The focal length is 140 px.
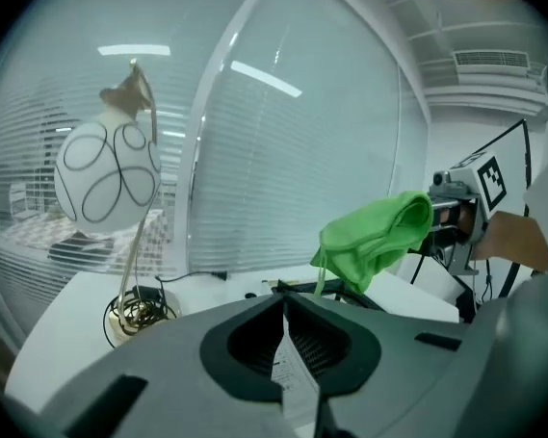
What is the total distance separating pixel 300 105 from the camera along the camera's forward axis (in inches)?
16.71

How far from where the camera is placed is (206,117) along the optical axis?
0.328m

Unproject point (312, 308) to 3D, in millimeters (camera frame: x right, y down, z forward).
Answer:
(24, 56, 80)

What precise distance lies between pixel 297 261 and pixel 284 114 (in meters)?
0.553

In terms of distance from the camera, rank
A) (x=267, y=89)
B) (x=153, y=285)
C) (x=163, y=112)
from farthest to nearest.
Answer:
1. (x=267, y=89)
2. (x=153, y=285)
3. (x=163, y=112)

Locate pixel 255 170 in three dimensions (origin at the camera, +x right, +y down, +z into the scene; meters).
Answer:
(-0.056, -0.147, 0.431)

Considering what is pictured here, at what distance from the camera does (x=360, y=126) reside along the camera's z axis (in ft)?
1.845

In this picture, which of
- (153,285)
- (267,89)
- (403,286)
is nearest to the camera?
(153,285)

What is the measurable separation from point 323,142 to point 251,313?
58.5 centimetres

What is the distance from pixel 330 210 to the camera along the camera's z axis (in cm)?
60.1

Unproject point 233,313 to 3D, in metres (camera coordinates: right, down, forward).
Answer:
(-0.023, 0.053, 0.072)

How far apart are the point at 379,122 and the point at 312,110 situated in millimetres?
509

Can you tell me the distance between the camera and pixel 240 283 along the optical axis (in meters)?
0.407

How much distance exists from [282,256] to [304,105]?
22.26 inches

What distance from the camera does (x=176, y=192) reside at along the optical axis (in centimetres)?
32.6

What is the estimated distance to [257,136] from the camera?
1.318 feet

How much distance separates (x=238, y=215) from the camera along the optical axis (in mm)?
445

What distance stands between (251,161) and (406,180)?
49.26 inches

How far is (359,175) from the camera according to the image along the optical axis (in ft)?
2.069

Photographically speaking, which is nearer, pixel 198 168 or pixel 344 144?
pixel 198 168

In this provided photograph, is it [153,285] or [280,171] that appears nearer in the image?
[153,285]

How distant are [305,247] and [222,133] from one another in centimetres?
50.8

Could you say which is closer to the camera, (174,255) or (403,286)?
(174,255)
